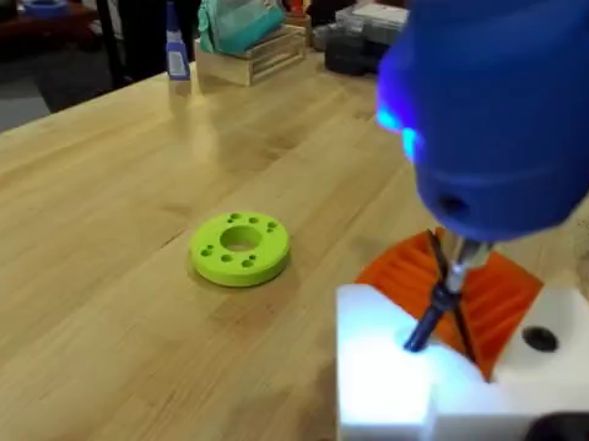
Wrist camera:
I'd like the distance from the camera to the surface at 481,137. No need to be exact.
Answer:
Around 0.07 m.
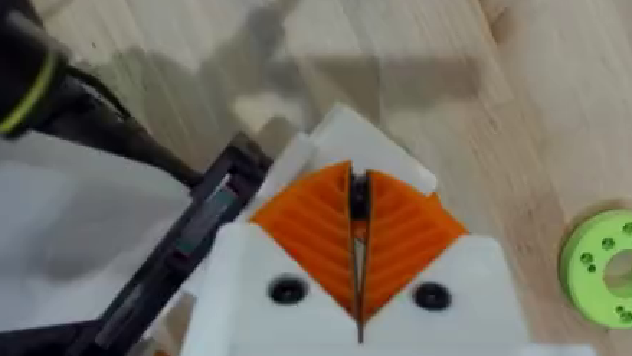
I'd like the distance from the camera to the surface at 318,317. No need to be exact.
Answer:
Around 0.11 m.
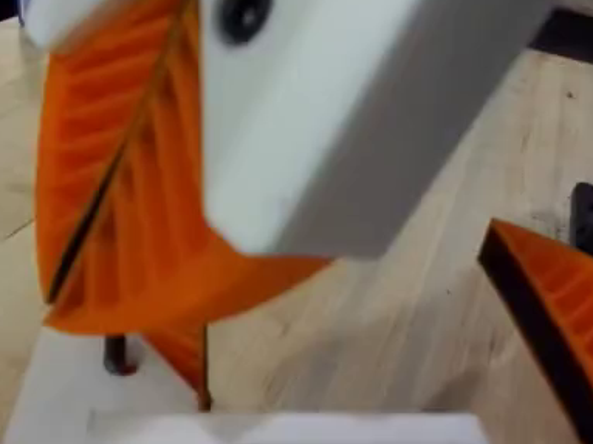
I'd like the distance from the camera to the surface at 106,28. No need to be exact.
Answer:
Around 0.12 m.
